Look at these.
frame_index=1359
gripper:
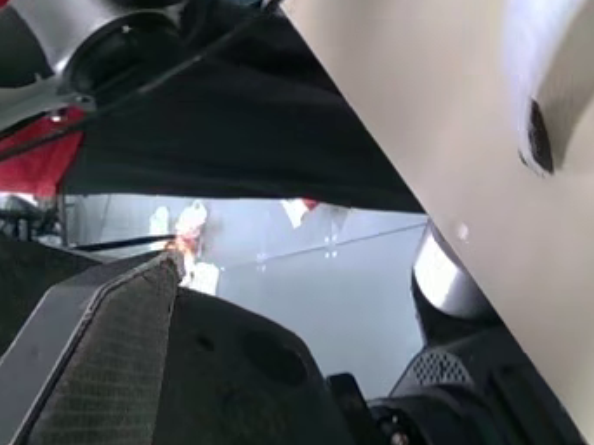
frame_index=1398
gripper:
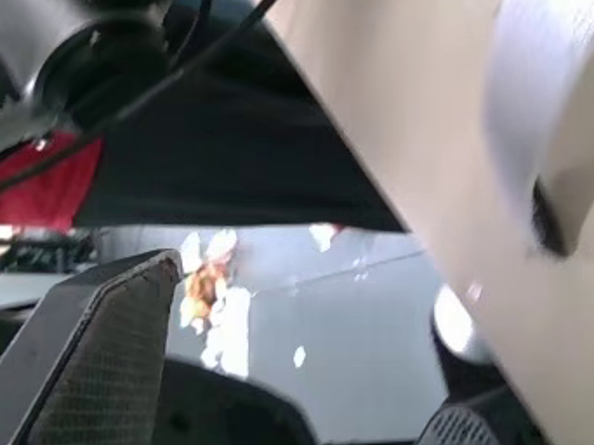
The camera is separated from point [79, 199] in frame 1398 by 85 centimetres.
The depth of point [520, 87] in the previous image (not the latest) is 21 centimetres.
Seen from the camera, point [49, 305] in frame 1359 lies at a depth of 8 centimetres.
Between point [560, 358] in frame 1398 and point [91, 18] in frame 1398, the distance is 22 centimetres.
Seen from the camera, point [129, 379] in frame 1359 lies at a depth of 9 centimetres.
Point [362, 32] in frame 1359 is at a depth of 30 centimetres.
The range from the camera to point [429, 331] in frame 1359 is 42 centimetres.
